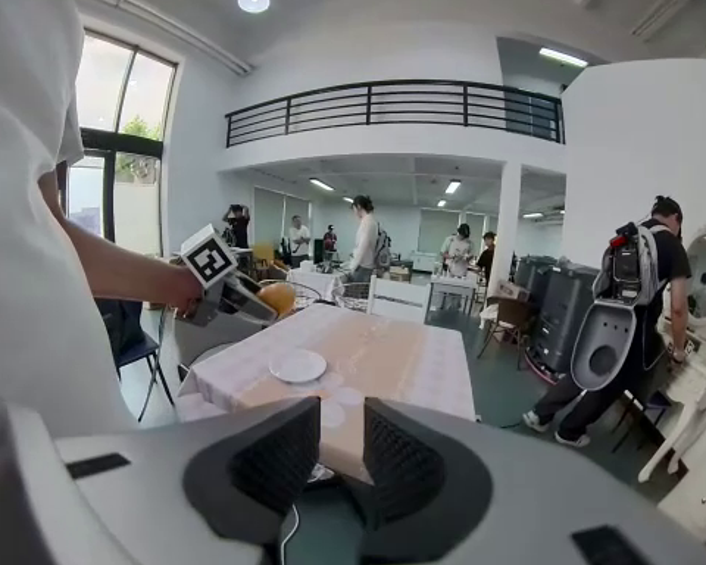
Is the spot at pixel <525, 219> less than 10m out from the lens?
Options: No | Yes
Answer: Yes
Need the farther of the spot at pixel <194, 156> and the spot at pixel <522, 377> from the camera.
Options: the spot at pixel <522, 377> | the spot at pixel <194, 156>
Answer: the spot at pixel <194, 156>
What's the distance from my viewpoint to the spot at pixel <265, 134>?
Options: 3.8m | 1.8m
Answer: 3.8m
